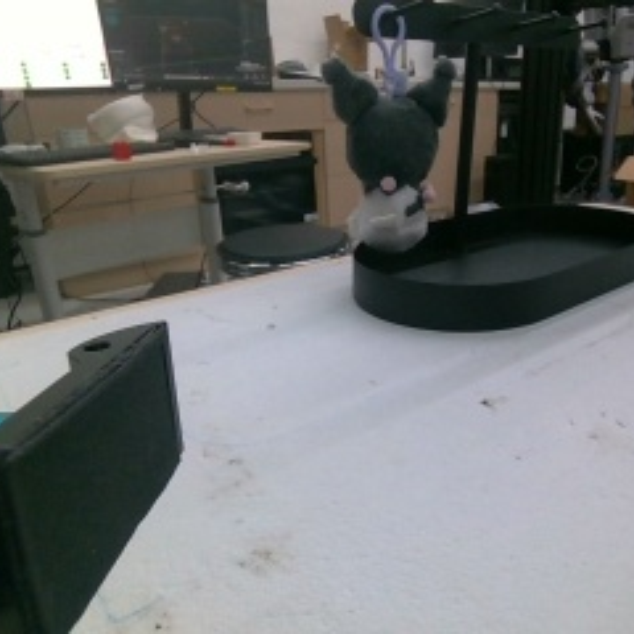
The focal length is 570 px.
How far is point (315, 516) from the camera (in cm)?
19.2
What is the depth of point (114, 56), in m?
1.613
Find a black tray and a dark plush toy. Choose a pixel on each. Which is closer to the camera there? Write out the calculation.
Black tray: pixel (503, 265), depth ≈ 46.9 cm
Dark plush toy: pixel (394, 125), depth ≈ 36.5 cm
Compare the depths: 36.5 < 46.9
Closer to the camera: dark plush toy
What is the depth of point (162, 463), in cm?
9.3
